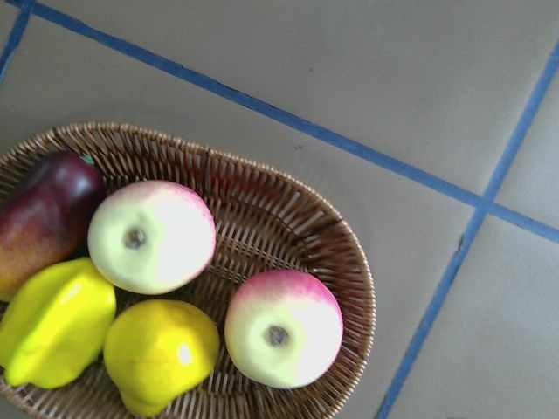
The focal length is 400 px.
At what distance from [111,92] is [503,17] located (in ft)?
1.043

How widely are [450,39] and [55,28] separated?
1.028 ft

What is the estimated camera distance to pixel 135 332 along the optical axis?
0.262 metres

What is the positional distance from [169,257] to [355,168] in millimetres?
163

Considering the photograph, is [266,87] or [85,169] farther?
[266,87]

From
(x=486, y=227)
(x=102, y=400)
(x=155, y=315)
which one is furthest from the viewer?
(x=486, y=227)

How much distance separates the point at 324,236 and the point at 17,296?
21.3cm

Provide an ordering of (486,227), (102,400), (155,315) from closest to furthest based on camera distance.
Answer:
(155,315) → (102,400) → (486,227)

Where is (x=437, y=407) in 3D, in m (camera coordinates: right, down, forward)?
(0.133, 0.169, 0.342)

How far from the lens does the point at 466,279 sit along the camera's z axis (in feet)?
1.098

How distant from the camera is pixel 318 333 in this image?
10.09 inches

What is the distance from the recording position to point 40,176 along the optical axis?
0.268m

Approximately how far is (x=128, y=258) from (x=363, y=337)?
17.4 cm

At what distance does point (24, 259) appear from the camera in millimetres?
270

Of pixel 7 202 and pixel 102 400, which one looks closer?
pixel 7 202

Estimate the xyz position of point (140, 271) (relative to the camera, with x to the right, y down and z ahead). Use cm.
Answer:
(-8.8, 3.9, 25.3)

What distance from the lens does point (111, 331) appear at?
0.886ft

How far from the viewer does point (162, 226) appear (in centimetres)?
25.3

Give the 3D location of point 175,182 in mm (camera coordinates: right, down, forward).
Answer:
(-82, -21, 316)

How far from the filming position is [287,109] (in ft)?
1.063

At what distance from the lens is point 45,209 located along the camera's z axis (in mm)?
266

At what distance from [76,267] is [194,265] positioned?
3.21 inches

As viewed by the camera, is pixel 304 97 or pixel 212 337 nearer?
pixel 212 337
